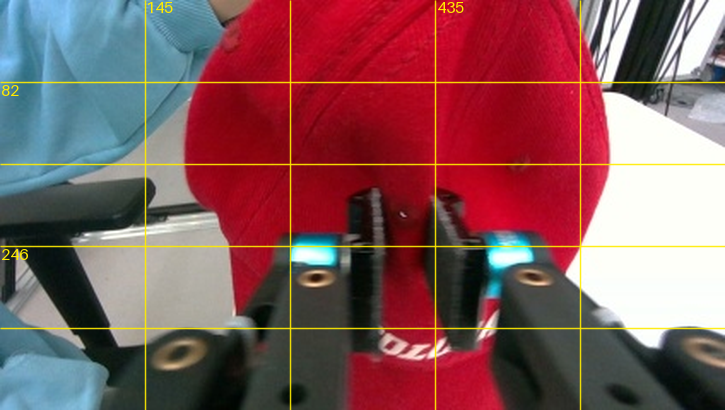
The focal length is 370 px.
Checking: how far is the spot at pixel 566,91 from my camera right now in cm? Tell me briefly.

Depth: 10.6 cm.

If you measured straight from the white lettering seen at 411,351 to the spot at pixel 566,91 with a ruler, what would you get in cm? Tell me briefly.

About 9.7 cm apart.

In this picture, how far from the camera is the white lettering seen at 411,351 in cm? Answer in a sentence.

That's 13.1 cm.

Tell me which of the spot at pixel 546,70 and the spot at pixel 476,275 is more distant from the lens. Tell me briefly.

the spot at pixel 546,70

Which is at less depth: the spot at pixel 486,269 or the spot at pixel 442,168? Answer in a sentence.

It's the spot at pixel 486,269.

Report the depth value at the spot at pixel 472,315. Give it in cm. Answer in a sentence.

I'd estimate 8.4 cm.

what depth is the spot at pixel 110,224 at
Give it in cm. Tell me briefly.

42.2 cm, roughly.

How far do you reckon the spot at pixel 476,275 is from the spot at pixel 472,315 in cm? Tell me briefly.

1.0 cm or so.

